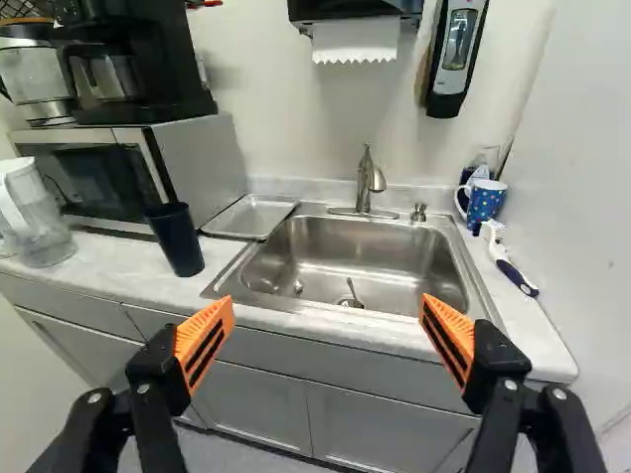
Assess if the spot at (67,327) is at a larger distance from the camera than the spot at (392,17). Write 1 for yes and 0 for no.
1
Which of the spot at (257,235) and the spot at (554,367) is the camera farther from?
The spot at (257,235), by depth.
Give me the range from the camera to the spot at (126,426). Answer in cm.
I'd estimate 10.3 centimetres.
